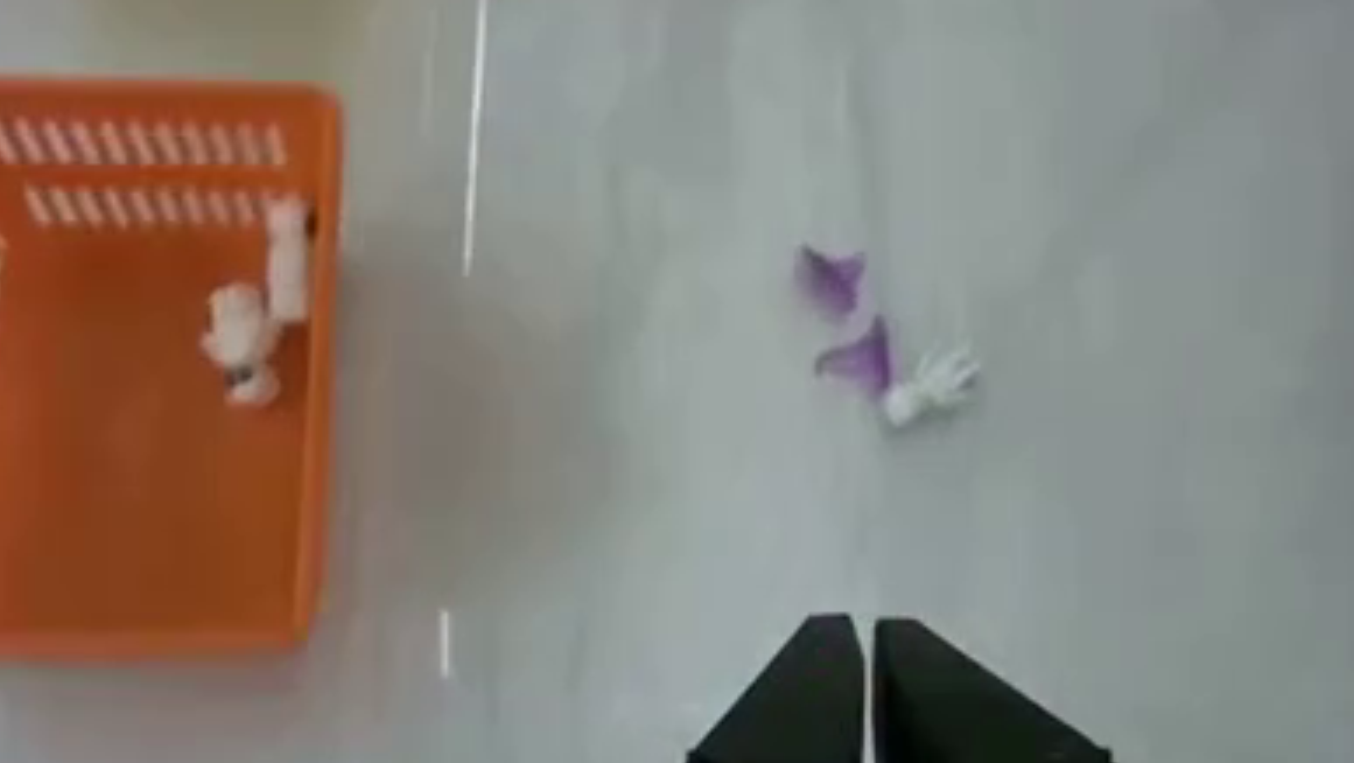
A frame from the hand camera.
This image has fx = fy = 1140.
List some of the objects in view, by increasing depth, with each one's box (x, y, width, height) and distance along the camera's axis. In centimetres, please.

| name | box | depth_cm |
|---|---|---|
| white skeleton hand toy | [199, 284, 81, 122] | 31.7 |
| white skeleton hand toy | [882, 346, 98, 81] | 35.8 |
| purple plastic toy | [815, 315, 81, 84] | 36.1 |
| purple plastic toy | [794, 245, 70, 77] | 36.9 |

